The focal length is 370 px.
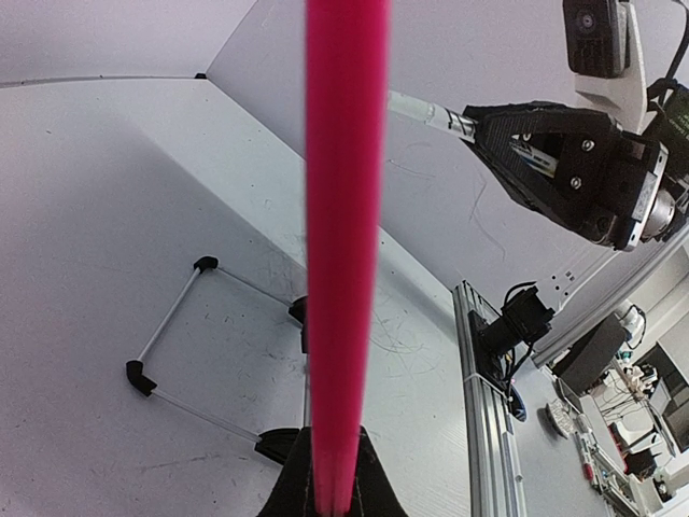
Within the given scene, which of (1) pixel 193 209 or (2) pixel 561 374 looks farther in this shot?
(2) pixel 561 374

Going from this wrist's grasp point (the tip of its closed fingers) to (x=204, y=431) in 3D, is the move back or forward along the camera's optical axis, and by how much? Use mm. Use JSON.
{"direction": "forward", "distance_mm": 122}

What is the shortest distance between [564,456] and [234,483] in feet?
2.29

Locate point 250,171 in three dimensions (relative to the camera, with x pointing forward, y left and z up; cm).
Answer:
(53.0, 12.7, 11.9)

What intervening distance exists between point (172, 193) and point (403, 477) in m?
0.38

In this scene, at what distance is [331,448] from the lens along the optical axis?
2.15 inches

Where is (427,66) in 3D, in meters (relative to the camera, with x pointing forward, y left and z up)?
(0.624, -0.177, 0.354)

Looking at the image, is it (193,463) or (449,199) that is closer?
(193,463)

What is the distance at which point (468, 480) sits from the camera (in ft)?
1.16

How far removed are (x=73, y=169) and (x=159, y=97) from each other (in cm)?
27.5

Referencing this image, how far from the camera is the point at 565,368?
1.08m

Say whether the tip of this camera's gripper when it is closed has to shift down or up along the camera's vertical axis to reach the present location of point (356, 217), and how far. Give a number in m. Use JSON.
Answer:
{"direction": "up", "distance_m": 0.055}

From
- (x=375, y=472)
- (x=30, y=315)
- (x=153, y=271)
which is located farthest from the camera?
(x=153, y=271)

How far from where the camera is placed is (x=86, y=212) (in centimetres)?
26.7

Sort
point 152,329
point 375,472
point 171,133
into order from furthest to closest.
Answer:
point 171,133
point 152,329
point 375,472

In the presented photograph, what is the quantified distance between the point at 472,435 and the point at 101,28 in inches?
29.77

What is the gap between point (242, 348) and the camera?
0.29 m

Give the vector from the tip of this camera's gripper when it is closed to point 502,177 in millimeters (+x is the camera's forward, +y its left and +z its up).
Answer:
(78, -85, 90)

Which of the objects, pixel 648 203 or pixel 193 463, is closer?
pixel 648 203

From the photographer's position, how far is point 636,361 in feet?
7.22

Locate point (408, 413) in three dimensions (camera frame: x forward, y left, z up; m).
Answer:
(0.377, -0.082, -0.180)

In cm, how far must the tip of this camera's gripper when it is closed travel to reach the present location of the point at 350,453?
4.1

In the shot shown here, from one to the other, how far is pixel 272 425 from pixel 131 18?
566mm

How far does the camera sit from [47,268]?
208 millimetres

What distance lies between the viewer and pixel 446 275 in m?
0.78

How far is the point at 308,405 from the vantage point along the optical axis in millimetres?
293

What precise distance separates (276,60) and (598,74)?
2.226 feet
